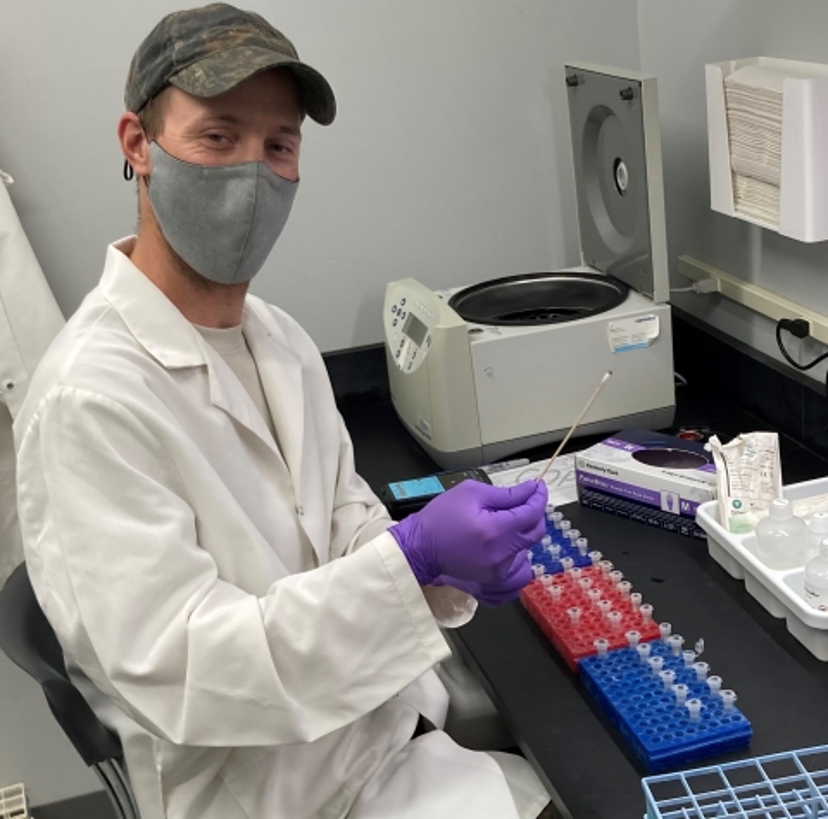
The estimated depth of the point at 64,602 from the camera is 58.8 inches.
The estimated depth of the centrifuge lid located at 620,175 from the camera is 86.1 inches.
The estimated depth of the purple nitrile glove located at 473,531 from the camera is 60.0 inches.
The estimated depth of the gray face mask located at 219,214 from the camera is 62.6 inches.
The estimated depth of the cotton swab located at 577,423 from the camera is 65.5 inches.
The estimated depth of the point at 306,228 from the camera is 92.0 inches.
